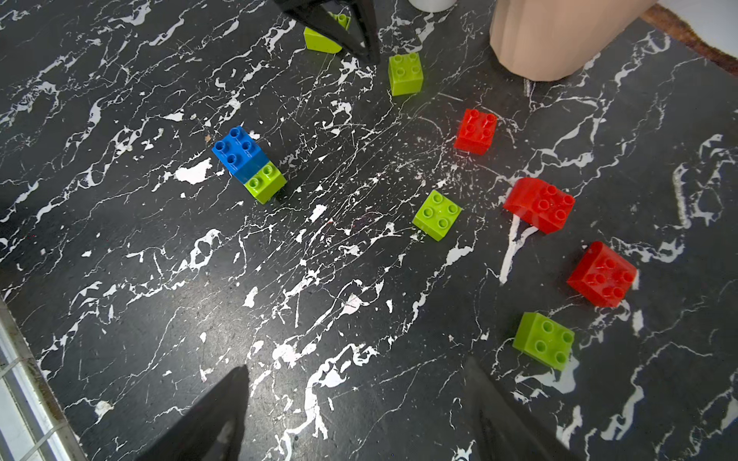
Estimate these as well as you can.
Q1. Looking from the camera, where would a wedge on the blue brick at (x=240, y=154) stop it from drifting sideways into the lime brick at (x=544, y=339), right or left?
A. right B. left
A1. A.

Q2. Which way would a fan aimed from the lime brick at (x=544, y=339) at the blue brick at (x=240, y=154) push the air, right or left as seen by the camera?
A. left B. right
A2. A.

